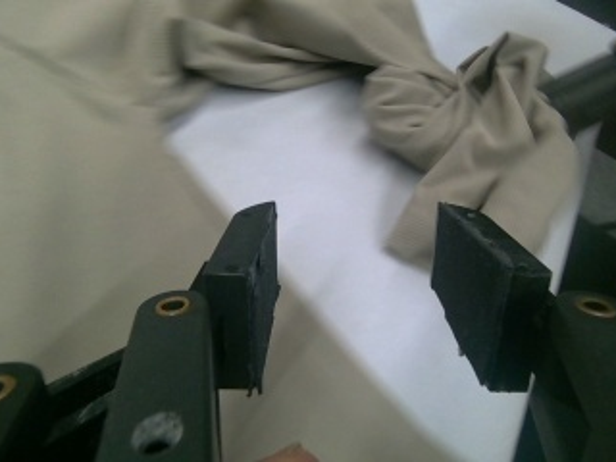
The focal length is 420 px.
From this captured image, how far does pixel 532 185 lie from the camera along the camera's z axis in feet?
0.55

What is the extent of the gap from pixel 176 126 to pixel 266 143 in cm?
4.0

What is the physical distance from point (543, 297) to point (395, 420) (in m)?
0.08

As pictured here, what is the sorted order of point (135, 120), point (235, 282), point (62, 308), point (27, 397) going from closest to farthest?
point (27, 397) → point (235, 282) → point (62, 308) → point (135, 120)

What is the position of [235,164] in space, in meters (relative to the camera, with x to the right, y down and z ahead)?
(-0.031, -0.029, 0.179)

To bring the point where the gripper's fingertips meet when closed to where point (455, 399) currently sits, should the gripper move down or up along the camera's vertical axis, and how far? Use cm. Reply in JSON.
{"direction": "down", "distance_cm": 5.2}

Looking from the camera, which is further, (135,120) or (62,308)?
(135,120)

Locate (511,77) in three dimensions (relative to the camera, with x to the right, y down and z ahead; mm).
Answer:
(94, -71, 190)

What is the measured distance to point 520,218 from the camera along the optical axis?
6.18 inches

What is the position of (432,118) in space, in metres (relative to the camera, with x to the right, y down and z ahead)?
(0.058, -0.052, 0.193)

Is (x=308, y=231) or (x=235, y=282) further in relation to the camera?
(x=308, y=231)

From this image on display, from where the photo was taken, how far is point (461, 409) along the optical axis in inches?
5.63

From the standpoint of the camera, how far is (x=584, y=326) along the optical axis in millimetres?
63

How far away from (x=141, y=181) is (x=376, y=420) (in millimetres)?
122

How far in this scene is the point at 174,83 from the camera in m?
0.20

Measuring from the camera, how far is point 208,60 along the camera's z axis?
0.654ft

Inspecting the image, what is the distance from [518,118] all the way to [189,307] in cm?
16.3

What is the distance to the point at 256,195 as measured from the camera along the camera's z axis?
17.3 centimetres

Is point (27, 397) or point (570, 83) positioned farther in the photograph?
point (570, 83)

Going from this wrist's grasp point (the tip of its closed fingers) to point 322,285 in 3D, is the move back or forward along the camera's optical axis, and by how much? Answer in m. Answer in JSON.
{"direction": "forward", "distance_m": 0.044}

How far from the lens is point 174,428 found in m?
0.05

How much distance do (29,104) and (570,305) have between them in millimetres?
196

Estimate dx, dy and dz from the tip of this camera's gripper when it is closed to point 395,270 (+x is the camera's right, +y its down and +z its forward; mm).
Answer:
(23, 9, 55)

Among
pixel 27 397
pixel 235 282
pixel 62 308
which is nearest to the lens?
pixel 27 397

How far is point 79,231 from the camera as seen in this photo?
0.14 meters

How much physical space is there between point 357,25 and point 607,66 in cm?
11.8

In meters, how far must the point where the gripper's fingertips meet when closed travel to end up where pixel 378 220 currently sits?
0.07
